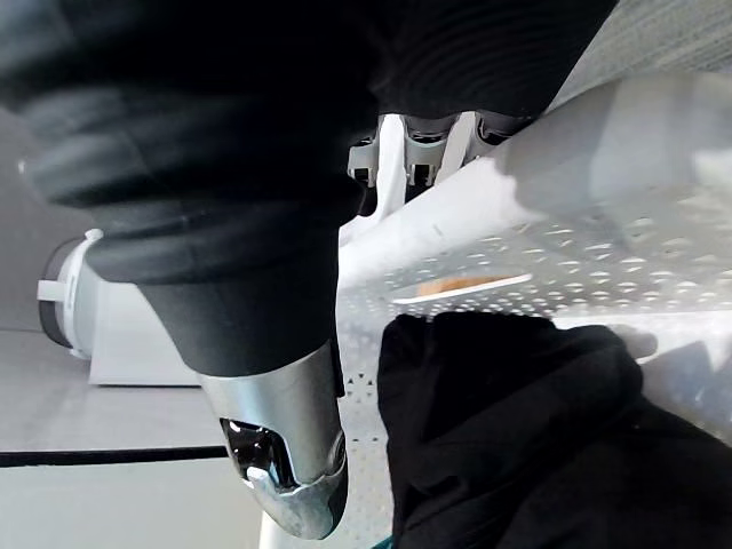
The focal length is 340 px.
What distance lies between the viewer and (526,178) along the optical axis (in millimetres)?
81

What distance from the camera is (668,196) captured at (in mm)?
65

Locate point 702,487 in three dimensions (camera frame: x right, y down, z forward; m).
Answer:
(0.099, 0.058, 0.096)

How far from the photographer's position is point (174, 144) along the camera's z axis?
4.3 cm

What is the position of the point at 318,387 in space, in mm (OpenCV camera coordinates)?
(-7, 19, 66)

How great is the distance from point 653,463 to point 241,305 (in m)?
0.14

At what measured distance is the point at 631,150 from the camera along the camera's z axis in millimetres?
64

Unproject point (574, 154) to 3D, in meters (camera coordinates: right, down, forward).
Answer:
(0.045, -0.027, 0.071)

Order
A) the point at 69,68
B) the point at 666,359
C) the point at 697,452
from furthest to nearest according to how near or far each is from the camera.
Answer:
the point at 666,359 → the point at 697,452 → the point at 69,68

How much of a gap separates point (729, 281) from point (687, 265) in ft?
0.07

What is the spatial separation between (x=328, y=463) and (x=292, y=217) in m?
0.05

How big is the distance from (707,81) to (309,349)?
85mm

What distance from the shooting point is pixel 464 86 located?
6.9cm

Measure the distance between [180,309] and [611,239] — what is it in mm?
101

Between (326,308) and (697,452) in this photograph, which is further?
(697,452)

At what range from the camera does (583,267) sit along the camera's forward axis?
0.372 feet

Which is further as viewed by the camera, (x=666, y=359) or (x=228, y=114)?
(x=666, y=359)

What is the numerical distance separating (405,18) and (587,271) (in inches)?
4.04

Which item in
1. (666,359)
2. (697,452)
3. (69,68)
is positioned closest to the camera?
(69,68)

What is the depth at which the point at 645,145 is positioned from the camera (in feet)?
0.20

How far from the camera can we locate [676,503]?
95 mm

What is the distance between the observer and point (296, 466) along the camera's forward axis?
0.07 m

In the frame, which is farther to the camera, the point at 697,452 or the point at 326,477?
the point at 697,452
